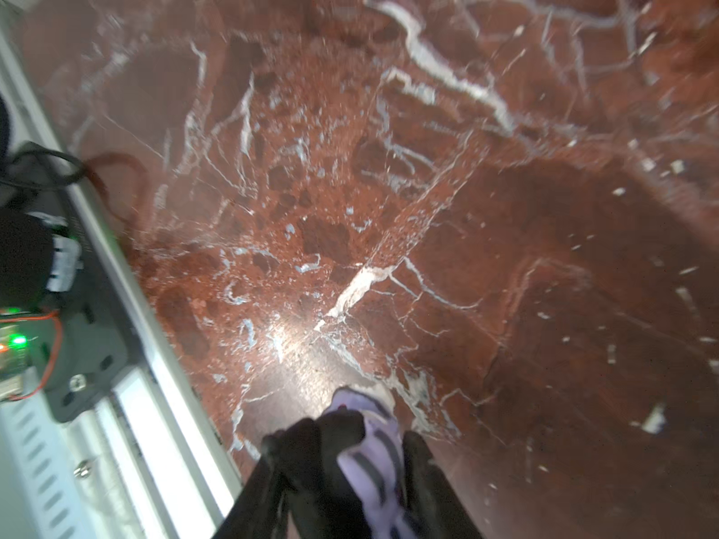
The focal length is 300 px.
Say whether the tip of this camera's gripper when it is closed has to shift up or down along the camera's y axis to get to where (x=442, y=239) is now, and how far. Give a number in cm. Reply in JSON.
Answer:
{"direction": "up", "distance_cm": 6.6}

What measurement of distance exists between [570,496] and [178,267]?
0.787 feet

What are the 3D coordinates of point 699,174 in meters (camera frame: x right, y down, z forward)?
(0.156, -0.041, 0.149)

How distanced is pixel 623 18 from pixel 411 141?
4.70 inches

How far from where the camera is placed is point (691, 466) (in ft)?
0.44

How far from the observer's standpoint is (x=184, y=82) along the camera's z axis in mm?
217

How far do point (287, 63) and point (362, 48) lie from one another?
0.05 metres

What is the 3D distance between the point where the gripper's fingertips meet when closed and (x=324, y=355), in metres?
0.07

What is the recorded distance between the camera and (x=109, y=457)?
180 mm

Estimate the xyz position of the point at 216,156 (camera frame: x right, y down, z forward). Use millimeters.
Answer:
(-97, -72, 201)

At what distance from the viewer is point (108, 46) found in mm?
238

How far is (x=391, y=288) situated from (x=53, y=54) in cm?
34.9

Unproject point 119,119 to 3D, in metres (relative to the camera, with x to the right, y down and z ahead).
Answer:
(-0.185, -0.108, 0.224)

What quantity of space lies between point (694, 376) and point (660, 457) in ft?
0.12

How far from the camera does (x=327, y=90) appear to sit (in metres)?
0.19

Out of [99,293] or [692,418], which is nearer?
[692,418]

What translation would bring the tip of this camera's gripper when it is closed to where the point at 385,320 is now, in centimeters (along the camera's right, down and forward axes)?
(2.0, -2.5, 7.1)

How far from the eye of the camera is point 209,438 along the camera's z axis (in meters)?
0.17

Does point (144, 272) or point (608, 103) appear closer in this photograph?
point (608, 103)

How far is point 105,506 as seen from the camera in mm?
175

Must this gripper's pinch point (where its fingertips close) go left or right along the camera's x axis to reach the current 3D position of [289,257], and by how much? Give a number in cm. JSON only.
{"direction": "left", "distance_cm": 3.6}

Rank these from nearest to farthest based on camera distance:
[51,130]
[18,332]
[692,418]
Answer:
[692,418] → [18,332] → [51,130]

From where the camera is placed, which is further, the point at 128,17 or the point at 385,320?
the point at 128,17

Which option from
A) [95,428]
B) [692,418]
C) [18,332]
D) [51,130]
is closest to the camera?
[692,418]

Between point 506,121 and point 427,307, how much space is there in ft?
0.34

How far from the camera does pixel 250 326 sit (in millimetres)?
179

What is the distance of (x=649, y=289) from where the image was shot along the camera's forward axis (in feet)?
0.48
